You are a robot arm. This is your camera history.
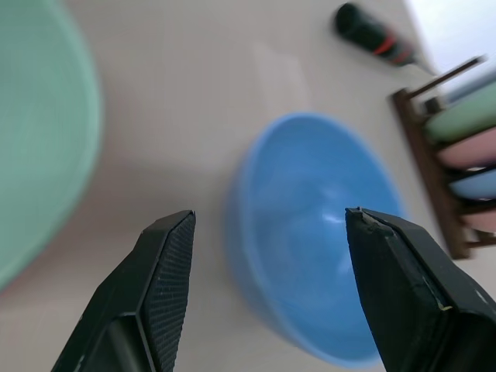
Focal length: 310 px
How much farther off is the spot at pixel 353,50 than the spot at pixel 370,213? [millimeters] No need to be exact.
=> 301
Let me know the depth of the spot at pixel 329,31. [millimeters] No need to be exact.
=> 367
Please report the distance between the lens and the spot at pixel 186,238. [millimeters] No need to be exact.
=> 91
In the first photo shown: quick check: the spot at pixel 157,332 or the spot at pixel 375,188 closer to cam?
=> spot at pixel 157,332
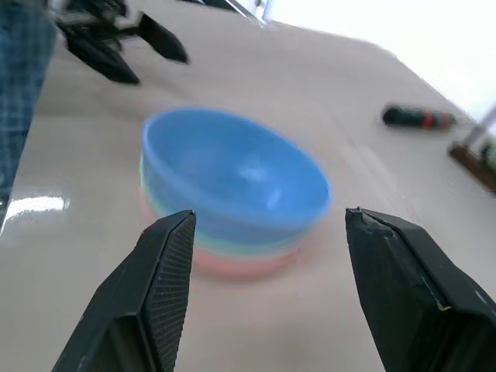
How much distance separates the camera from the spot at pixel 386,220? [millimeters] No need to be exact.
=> 80
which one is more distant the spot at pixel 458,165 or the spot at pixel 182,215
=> spot at pixel 458,165
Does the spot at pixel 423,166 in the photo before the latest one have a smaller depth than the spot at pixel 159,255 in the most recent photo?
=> No.
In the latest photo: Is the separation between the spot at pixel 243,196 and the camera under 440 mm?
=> Yes.
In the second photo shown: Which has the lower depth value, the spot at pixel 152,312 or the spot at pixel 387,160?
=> spot at pixel 152,312
